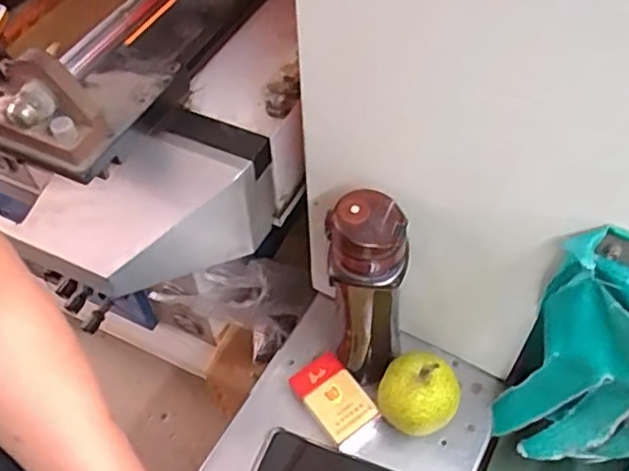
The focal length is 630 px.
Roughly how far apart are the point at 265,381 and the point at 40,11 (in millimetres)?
523

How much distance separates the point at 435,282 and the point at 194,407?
851 millimetres

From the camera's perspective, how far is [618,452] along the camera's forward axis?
1.859 ft

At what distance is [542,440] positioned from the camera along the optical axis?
24.25 inches

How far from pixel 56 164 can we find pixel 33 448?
0.246 meters

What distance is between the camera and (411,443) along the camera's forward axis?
0.655 meters

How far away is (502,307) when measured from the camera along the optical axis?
62.7cm

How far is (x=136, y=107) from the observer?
22.86 inches

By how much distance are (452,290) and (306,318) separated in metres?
0.177

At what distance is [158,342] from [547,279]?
1.001m

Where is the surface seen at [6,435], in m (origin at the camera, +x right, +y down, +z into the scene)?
(-0.191, 0.124, 0.393)

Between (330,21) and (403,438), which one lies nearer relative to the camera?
(330,21)

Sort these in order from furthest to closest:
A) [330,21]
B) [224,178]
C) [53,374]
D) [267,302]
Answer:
[267,302] → [224,178] → [330,21] → [53,374]

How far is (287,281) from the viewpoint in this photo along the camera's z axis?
1041 mm

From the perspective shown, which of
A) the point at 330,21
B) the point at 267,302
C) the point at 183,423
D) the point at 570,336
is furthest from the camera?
the point at 183,423

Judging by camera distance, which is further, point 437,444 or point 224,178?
point 437,444

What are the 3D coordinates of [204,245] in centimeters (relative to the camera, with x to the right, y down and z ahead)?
(-10.7, 1.0, 61.8)

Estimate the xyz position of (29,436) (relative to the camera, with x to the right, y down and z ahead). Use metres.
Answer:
(-0.174, 0.123, 0.388)

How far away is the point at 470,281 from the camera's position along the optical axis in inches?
24.57

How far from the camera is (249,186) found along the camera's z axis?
60.9 cm

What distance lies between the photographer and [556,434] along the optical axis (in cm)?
61.0

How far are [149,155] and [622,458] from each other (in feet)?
1.699

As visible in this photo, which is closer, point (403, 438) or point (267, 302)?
point (403, 438)
